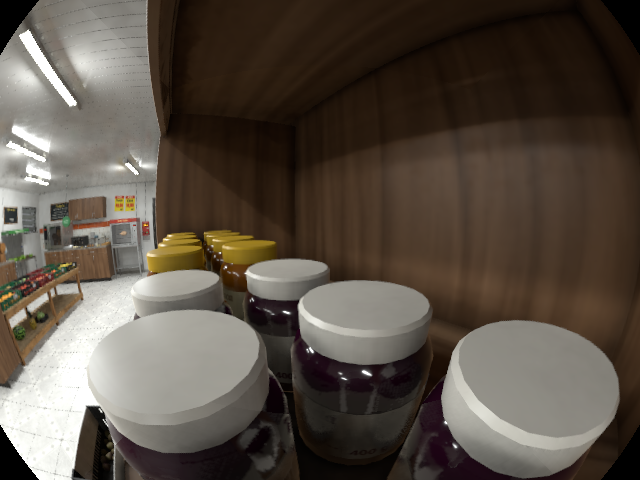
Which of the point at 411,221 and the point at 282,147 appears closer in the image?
the point at 411,221

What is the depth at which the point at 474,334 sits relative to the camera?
61mm

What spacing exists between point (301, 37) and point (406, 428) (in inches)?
16.92

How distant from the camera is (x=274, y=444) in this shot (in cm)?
4.7

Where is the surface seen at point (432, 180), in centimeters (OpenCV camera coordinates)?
(15.0, -7.9, 26.4)

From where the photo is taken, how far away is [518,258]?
0.18m

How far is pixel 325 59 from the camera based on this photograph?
288 mm

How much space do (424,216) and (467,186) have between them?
0.246 feet

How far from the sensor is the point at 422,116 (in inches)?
10.21

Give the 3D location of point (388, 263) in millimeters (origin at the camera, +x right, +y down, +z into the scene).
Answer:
(109, 37, 341)

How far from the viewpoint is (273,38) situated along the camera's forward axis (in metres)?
0.23

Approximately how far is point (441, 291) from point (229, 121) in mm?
555

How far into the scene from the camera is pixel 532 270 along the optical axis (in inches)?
6.34

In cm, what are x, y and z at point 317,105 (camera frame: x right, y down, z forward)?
(-0.6, -32.1, 46.5)

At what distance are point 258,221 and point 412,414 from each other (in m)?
0.51

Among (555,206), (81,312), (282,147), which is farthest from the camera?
(81,312)

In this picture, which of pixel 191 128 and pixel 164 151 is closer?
pixel 164 151

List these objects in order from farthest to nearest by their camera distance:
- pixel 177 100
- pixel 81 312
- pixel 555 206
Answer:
pixel 81 312
pixel 177 100
pixel 555 206

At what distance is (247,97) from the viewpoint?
0.41 metres

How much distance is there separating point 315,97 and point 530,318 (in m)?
0.55

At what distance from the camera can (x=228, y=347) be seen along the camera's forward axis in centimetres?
6.1

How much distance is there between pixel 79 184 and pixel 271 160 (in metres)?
6.62

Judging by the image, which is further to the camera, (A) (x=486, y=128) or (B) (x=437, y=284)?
(B) (x=437, y=284)
